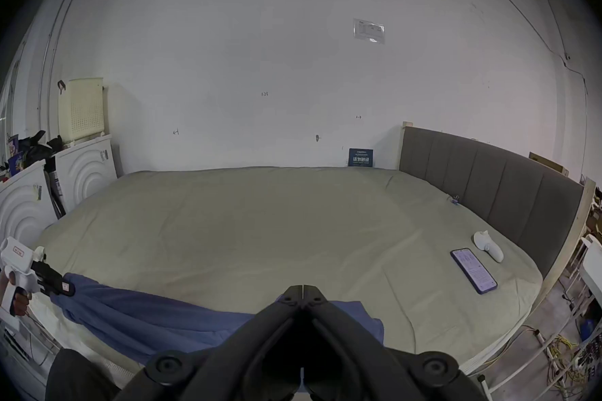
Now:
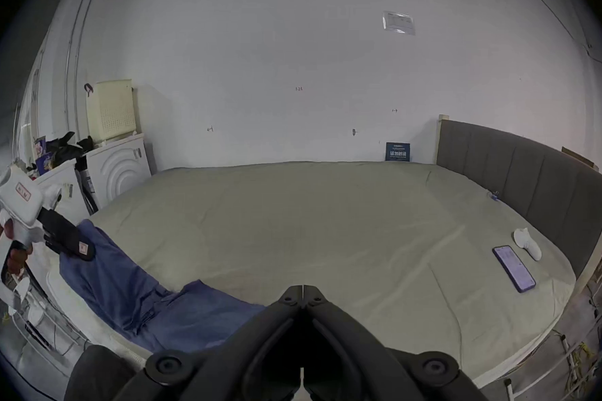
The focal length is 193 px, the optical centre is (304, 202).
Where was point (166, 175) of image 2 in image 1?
[131, 178]
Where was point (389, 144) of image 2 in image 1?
[352, 150]
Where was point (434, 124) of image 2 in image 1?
[398, 131]
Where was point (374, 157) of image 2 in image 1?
[337, 162]
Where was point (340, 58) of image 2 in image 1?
[307, 64]
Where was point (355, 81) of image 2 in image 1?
[321, 88]
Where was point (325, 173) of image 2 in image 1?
[286, 179]
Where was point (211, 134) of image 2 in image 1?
[177, 138]
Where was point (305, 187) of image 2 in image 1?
[265, 193]
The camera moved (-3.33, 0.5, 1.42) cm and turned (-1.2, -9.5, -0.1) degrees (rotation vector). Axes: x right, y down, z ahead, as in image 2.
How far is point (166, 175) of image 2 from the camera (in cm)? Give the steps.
Match in image 1: (131, 178)
Lens distortion: too large to triangulate
Depth ≈ 113.7 cm
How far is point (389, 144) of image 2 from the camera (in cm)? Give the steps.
Match in image 1: (352, 150)
Lens distortion: too large to triangulate
Depth ≈ 117.1 cm
